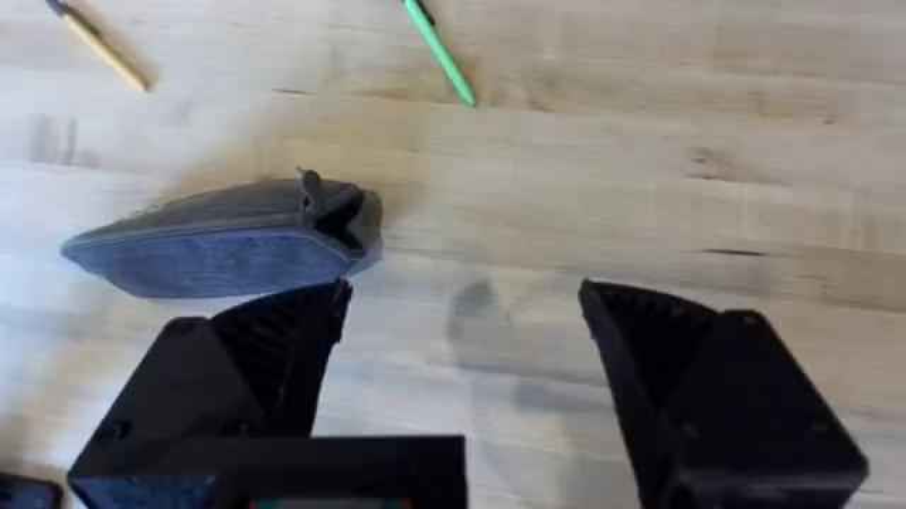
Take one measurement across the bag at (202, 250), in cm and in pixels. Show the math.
True size ≈ 23.5 cm
Opposite edges: (98, 274), (380, 212)
Apparent size = √((380 − 98)² + (274 − 212)²) = 289 px
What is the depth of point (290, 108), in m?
0.477
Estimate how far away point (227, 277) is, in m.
0.419
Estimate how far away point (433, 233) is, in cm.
45.5
